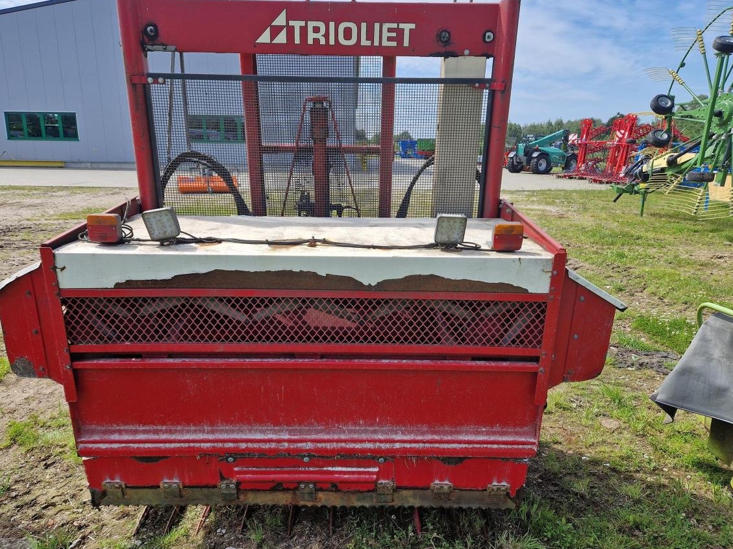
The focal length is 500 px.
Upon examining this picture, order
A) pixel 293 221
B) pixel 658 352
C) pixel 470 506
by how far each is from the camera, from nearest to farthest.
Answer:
1. pixel 470 506
2. pixel 293 221
3. pixel 658 352

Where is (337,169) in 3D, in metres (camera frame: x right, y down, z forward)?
(-0.18, -0.64, 3.06)

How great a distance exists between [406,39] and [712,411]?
8.74 ft

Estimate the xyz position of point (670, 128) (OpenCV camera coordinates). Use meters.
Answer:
(6.60, -3.16, 11.02)

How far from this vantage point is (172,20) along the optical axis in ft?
8.69

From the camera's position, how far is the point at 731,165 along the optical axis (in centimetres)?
919

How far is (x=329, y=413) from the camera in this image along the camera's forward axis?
7.18 ft

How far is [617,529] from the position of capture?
2.49 metres

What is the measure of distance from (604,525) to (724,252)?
742cm

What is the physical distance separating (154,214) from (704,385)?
3.04 meters

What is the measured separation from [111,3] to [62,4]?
2202mm

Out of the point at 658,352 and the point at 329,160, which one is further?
the point at 658,352

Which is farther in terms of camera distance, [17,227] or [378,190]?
[17,227]

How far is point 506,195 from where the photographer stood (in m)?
15.2

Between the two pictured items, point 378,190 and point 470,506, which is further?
point 378,190

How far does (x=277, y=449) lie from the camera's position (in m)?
2.16

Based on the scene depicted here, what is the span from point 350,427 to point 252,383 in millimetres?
473

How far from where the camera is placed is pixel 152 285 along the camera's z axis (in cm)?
196

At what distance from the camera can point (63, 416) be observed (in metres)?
3.40

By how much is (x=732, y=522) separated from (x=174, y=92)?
3711 millimetres

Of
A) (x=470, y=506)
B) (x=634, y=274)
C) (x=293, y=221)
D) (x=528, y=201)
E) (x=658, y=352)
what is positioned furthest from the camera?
(x=528, y=201)

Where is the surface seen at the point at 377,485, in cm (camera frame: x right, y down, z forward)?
(5, 94, 222)

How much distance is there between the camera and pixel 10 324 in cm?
199
